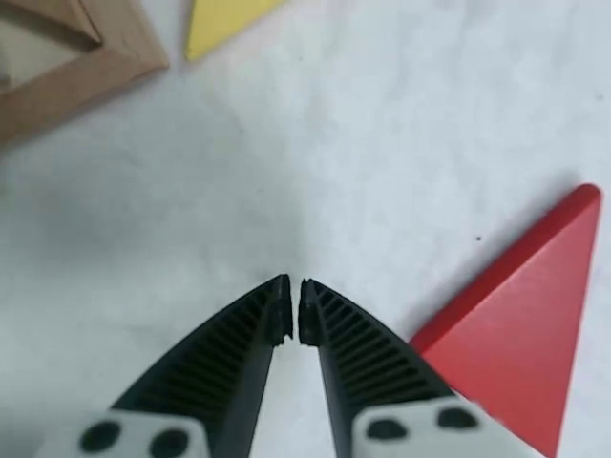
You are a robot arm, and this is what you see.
depth of the red triangle seen at (x=521, y=325) = 129 mm
depth of pixel (x=477, y=134) = 115 mm
closer to camera (pixel (x=347, y=340) vs pixel (x=437, y=226)) = pixel (x=347, y=340)
distance from pixel (x=354, y=191) to the red triangle seen at (x=521, y=325) = 65 mm
